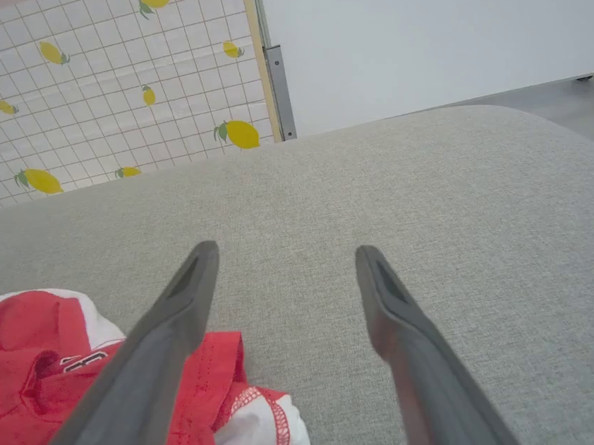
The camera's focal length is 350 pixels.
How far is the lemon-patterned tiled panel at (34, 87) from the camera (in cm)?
83.1
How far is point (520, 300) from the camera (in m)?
0.195
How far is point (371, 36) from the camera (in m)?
0.956
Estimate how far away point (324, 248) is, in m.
0.258
